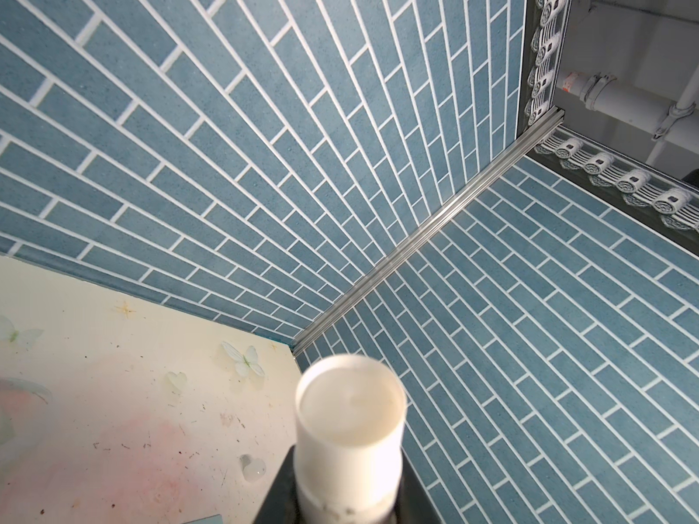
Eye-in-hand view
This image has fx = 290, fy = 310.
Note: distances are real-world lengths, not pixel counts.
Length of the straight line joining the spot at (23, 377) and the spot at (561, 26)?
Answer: 1.020 metres.
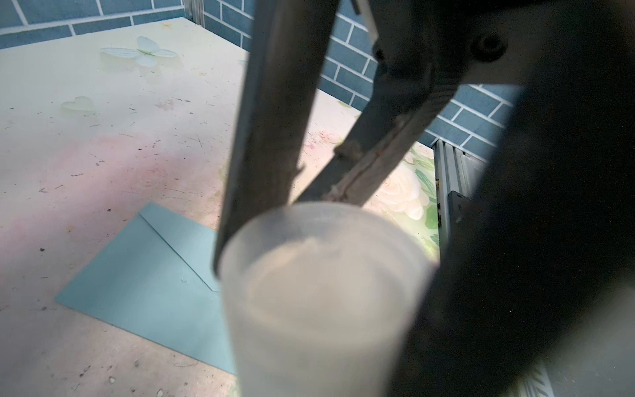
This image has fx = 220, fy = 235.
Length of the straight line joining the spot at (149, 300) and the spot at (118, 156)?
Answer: 0.184 metres.
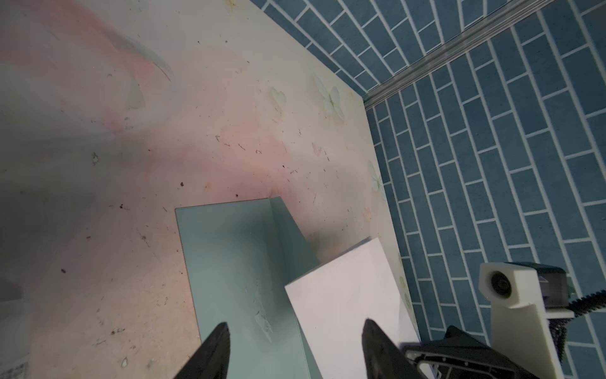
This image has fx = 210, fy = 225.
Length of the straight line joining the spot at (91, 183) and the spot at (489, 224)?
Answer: 0.713 metres.
